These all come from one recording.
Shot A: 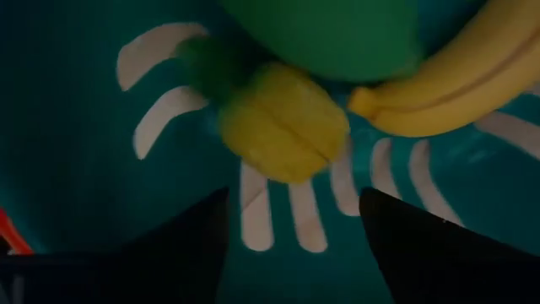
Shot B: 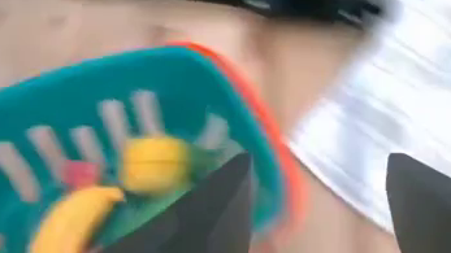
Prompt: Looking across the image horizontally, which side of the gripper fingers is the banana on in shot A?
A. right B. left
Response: A

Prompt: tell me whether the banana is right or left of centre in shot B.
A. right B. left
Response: B

